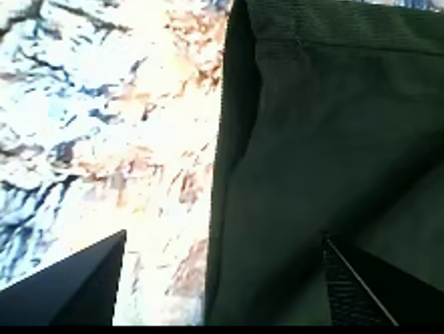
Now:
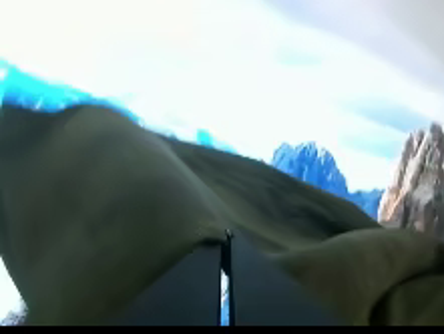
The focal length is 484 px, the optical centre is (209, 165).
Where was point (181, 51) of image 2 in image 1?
out of view
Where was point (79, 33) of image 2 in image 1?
out of view
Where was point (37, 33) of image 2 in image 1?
out of view
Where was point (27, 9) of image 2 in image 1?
out of view
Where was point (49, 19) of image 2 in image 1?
out of view
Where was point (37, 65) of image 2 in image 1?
out of view
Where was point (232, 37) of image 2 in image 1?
out of view
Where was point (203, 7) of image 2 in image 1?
out of view
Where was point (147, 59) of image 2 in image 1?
out of view
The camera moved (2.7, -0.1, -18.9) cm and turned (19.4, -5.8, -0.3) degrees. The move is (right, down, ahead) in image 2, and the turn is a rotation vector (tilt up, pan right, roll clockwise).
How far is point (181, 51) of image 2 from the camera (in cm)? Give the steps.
Same point in image 1: out of view, so can't triangulate
Estimated depth ≈ 46.0 cm
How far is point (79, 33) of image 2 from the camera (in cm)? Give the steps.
Same point in image 1: out of view, so can't triangulate
Estimated depth ≈ 44.7 cm
